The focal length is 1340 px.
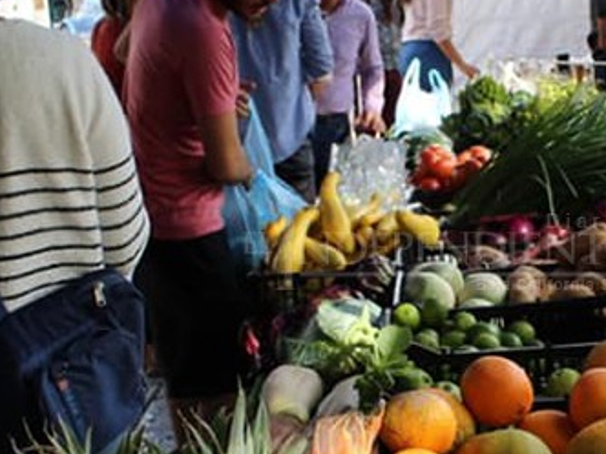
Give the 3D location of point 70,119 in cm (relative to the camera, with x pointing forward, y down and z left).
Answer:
(231, -18, 39)

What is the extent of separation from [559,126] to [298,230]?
40.3 inches

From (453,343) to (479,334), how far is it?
0.23ft

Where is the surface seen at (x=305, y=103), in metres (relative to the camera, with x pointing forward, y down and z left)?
(6.09, -0.56, -0.01)

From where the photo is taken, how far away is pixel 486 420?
8.93 feet

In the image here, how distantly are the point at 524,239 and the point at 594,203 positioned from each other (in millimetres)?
402

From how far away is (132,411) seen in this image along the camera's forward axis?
2.42m

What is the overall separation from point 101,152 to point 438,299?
4.44ft

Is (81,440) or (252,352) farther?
(252,352)

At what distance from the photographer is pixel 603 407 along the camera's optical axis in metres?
2.60

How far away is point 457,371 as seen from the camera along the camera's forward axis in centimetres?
310

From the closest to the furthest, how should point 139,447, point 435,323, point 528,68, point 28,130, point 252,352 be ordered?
point 139,447, point 28,130, point 435,323, point 252,352, point 528,68

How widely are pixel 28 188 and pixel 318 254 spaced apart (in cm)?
199

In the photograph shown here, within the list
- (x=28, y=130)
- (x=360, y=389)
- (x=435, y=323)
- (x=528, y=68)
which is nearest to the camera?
(x=28, y=130)

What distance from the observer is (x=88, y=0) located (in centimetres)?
2958

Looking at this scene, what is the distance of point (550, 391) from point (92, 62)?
128 centimetres

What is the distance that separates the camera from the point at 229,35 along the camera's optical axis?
13.1ft

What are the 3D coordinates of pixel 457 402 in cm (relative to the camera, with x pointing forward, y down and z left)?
(272, 36, -31)

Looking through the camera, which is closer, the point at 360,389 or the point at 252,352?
the point at 360,389

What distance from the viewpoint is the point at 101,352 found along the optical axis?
2.35 metres

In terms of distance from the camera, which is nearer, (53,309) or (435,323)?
(53,309)

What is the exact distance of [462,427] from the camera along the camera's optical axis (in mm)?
2642

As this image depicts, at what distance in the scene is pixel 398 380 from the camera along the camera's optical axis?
2907 mm
